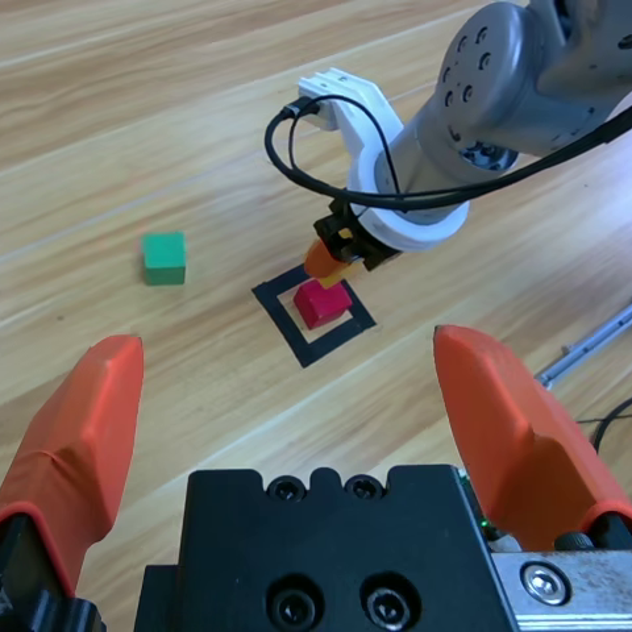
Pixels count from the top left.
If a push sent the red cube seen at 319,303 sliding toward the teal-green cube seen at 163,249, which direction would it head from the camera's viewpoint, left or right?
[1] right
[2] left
[2]
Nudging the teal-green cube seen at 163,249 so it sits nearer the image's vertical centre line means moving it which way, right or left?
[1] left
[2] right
[2]
